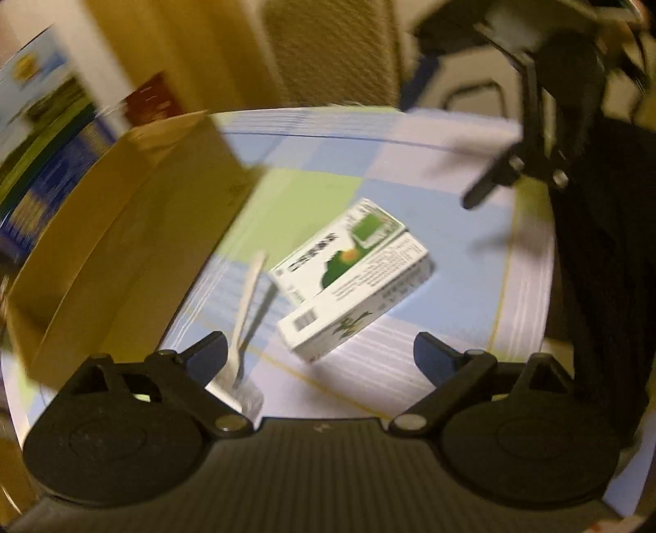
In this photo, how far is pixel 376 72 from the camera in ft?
2.449

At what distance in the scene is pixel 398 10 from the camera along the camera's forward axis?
623 mm

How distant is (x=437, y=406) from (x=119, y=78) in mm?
877

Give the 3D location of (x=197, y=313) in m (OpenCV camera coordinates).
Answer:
(-0.134, 0.057, 0.308)

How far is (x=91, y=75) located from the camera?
565 mm

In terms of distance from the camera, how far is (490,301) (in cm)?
21.9

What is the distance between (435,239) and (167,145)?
1.227 ft

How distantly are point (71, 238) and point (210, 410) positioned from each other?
17.59 inches

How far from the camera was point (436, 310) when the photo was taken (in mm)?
232

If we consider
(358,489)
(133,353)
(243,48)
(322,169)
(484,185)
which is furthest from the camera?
(243,48)

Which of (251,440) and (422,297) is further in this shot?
(422,297)

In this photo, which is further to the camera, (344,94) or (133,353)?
(344,94)

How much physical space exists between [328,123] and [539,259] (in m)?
0.357

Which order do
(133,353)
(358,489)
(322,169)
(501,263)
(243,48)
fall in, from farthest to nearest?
(243,48), (322,169), (133,353), (501,263), (358,489)

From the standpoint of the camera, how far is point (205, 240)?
13.37 inches

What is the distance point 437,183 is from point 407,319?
161 millimetres

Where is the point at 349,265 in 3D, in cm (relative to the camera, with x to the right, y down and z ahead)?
(2.2, 0.4, 24.4)

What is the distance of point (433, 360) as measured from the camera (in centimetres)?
11.6

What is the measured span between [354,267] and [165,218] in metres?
0.196

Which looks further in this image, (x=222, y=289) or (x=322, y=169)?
(x=322, y=169)

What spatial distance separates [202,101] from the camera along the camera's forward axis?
78.5 centimetres

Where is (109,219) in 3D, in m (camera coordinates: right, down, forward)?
(-0.337, -0.065, 0.398)

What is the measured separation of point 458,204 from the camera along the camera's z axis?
28.3cm
